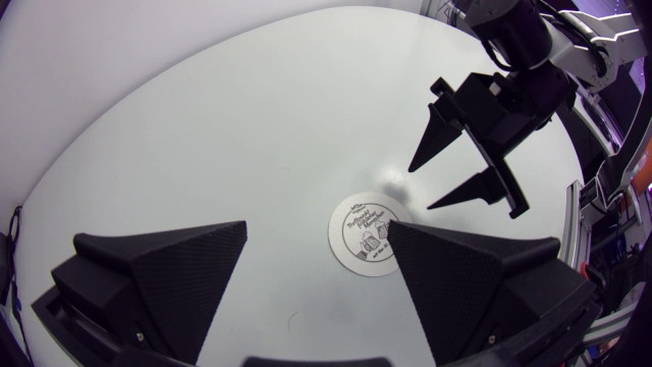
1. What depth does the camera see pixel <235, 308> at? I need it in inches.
7.6 in.
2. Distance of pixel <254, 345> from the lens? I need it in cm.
17.3 cm.
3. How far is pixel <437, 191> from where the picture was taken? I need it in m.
0.275 m.
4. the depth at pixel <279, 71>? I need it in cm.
40.8 cm.
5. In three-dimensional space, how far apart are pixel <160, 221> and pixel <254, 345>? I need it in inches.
7.3 in.
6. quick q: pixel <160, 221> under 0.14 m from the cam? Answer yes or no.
No.
